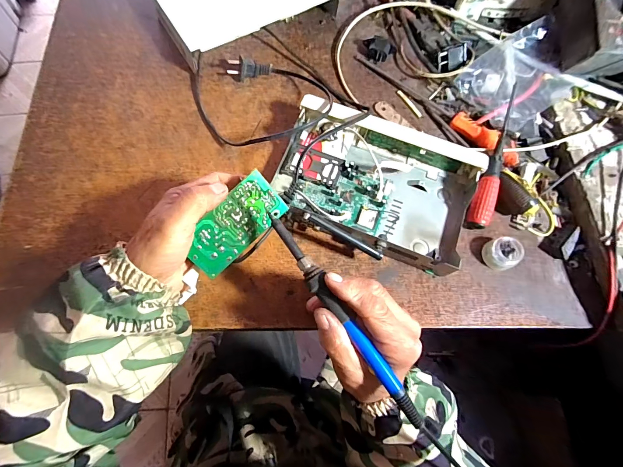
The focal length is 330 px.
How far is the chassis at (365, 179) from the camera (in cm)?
37.3
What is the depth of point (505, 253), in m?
0.347
